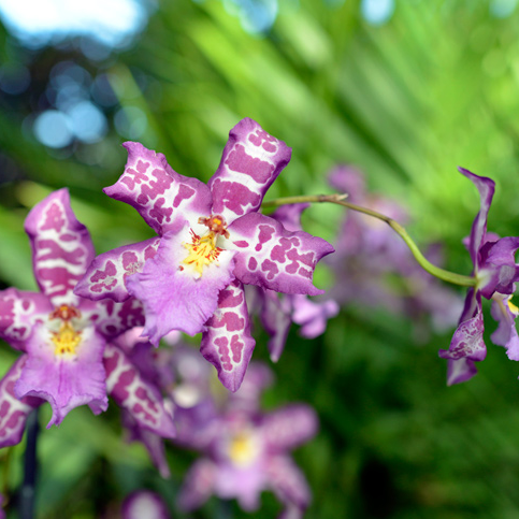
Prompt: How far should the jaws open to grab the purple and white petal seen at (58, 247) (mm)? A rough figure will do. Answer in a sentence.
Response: From the image, the width of the purple and white petal seen at (58, 247) is estimated at 17 mm.

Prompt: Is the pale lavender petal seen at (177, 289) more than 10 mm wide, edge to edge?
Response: Yes.

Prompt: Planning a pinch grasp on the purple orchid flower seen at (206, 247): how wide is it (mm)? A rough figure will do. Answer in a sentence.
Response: Edge to edge, the purple orchid flower seen at (206, 247) spans 64 mm.

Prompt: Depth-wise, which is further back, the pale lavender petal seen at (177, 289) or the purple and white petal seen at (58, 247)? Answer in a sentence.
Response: Between the pale lavender petal seen at (177, 289) and the purple and white petal seen at (58, 247), the object deeper in the scene is the purple and white petal.

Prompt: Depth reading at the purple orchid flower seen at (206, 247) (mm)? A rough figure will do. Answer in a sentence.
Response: Judging by eye, the purple orchid flower seen at (206, 247) is 225 mm from the camera.

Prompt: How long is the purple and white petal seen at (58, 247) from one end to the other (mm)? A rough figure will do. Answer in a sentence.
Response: The span of the purple and white petal seen at (58, 247) along its longest direction is 32 mm.

